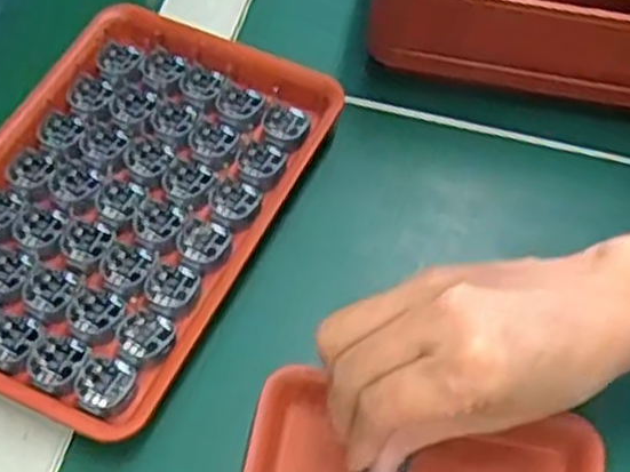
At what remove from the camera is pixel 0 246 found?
1.427 feet

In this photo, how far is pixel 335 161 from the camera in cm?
48.4

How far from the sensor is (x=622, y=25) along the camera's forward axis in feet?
1.468

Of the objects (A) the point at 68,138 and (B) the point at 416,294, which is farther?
(A) the point at 68,138

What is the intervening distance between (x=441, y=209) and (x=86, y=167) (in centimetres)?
19.3

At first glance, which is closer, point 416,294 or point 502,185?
point 416,294

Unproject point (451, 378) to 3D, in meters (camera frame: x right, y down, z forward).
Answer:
(0.049, 0.051, 0.299)

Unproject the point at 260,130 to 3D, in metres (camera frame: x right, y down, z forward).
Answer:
(-0.030, -0.057, 0.474)

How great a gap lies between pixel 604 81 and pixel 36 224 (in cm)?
31.7

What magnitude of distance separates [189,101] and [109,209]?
82 millimetres

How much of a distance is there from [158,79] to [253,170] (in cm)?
8.5

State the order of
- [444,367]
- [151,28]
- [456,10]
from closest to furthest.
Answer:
[444,367] → [456,10] → [151,28]

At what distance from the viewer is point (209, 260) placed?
1.423 feet

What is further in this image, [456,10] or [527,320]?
[456,10]

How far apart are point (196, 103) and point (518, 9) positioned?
0.596ft

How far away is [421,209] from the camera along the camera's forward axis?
46.7cm

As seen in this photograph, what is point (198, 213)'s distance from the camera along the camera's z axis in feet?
1.462

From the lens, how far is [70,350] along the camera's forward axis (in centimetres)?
40.3

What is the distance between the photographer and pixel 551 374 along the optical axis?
310mm

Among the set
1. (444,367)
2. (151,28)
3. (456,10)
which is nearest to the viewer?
(444,367)

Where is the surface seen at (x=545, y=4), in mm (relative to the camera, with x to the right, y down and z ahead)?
(119, -119, 447)

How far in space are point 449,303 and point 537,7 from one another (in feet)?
0.689

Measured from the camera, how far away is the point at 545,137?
0.497 m
